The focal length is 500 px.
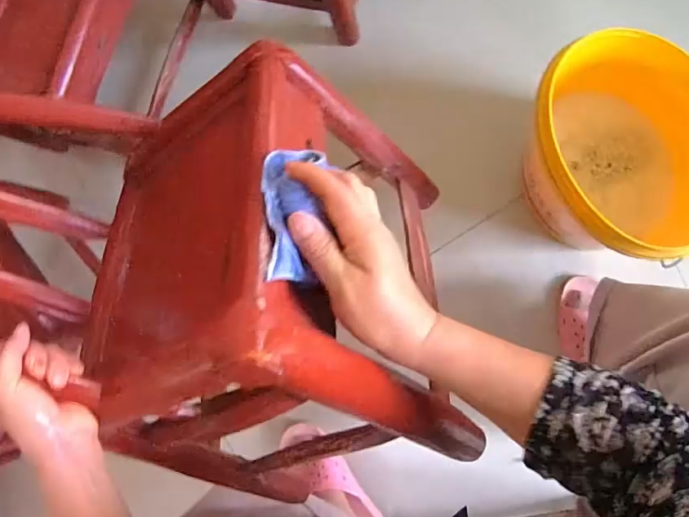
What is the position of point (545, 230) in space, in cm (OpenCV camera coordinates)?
(29.9, -4.9, 71.0)

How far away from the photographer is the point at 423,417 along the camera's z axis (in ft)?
1.237

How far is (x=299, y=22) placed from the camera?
2.922ft

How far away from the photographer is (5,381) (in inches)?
11.52

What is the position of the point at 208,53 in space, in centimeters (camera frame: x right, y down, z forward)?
(-22.8, -36.8, 81.5)

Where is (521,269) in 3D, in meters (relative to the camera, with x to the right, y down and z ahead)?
(0.281, 0.012, 0.763)

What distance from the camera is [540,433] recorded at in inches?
11.71

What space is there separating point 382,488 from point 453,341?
1.762 feet

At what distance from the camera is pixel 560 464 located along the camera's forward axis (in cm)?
29.3

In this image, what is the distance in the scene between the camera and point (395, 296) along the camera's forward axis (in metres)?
0.310

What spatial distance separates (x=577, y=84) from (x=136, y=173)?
0.612 m

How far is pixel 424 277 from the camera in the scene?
1.721 ft

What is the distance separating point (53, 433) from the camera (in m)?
0.297

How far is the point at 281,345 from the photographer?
0.279 m
